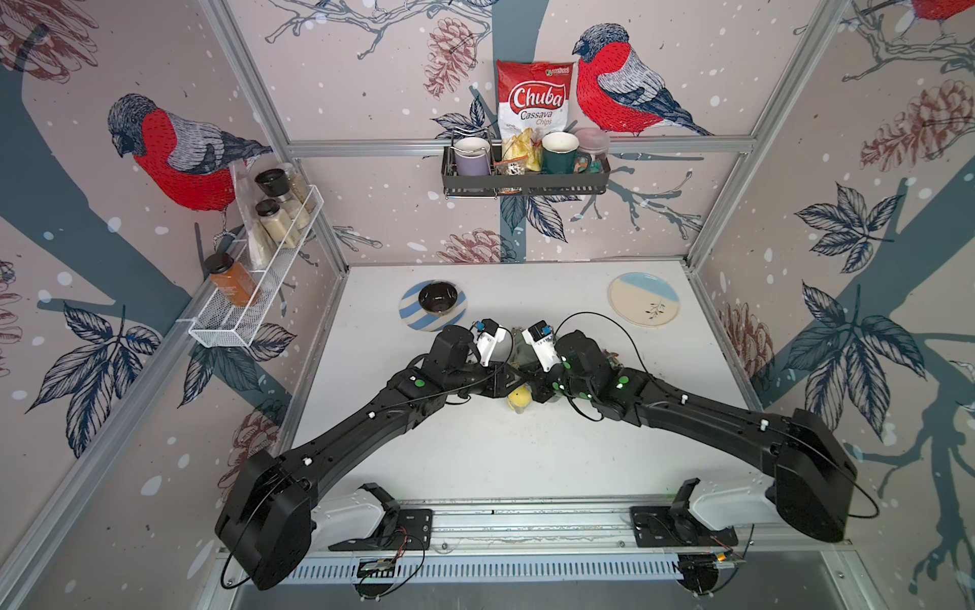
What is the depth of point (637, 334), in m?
1.067
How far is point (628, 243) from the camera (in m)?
1.251
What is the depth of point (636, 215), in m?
1.186
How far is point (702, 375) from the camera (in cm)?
97.5
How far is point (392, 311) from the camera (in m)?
1.109
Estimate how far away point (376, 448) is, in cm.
52.2
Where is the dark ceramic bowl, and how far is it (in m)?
(436, 297), 1.095 m
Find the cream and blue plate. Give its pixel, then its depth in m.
(636, 297), 1.131 m
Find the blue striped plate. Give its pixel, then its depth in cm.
(427, 305), 109.1 cm
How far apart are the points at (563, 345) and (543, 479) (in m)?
0.363
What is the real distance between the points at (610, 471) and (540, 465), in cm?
15.7
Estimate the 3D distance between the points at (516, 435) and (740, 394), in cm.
59.1
